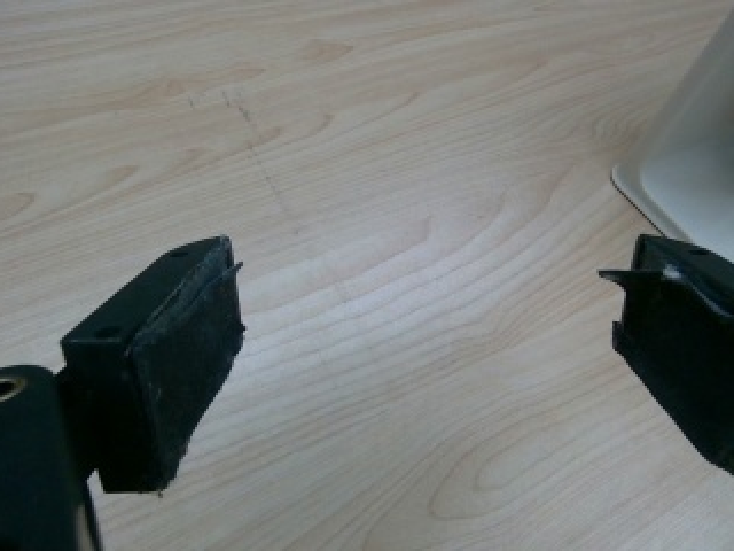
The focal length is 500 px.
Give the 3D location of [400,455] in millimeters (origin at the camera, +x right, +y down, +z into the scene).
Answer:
(14, 73, 202)

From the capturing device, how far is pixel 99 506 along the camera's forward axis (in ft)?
0.60

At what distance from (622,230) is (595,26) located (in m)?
0.23

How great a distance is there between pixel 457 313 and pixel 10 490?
0.669 ft

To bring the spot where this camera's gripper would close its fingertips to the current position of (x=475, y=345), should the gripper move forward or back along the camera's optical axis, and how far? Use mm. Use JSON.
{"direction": "forward", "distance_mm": 120}

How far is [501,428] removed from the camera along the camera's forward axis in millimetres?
211

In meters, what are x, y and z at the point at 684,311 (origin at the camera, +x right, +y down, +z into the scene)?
(0.055, 0.006, 0.082)

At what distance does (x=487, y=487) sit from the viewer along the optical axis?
197mm

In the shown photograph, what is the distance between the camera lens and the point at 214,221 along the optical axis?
0.851ft

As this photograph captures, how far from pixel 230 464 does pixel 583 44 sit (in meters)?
0.39

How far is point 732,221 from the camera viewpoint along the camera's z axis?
0.28 metres

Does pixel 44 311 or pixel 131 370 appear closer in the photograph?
pixel 131 370

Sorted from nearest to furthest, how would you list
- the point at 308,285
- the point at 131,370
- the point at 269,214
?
the point at 131,370, the point at 308,285, the point at 269,214

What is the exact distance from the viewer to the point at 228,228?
0.26m

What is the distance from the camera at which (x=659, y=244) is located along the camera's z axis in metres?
0.09

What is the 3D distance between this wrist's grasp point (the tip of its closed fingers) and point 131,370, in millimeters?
65

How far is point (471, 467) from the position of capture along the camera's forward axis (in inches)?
7.91

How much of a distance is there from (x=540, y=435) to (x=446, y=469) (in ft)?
0.15

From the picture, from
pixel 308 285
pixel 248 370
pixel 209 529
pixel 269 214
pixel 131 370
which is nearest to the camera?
pixel 131 370

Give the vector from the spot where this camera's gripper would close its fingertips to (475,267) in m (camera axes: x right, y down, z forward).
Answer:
(0.040, -0.011, 0.145)

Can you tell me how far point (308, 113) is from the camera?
31.0 centimetres

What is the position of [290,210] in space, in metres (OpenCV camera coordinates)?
(-0.040, -0.035, 0.267)

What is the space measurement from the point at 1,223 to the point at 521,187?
0.27 m

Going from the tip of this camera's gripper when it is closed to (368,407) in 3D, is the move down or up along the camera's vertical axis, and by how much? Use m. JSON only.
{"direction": "down", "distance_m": 0.050}

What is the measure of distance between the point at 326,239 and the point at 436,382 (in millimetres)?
92

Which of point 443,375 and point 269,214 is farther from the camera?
point 269,214

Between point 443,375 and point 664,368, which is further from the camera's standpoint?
point 443,375
